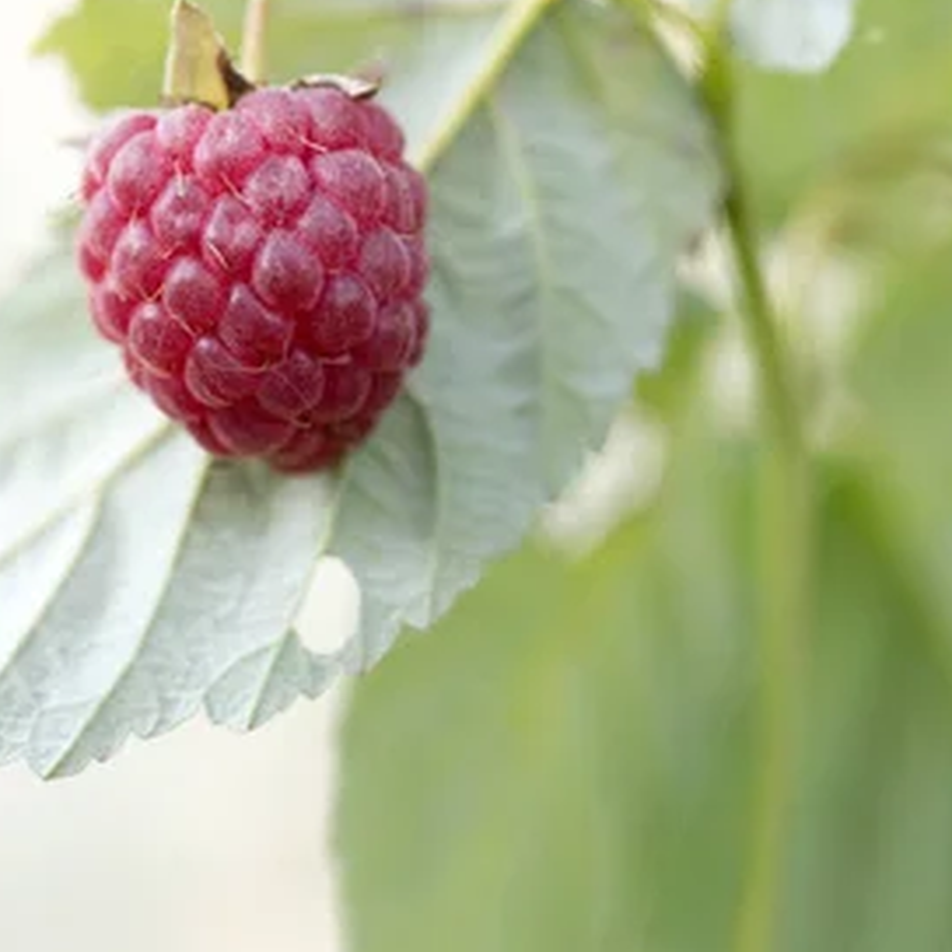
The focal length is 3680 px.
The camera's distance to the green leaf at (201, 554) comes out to 0.201 meters.
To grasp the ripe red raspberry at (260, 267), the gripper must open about 0.020 meters.
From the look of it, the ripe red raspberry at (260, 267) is 0.189 meters from the camera.
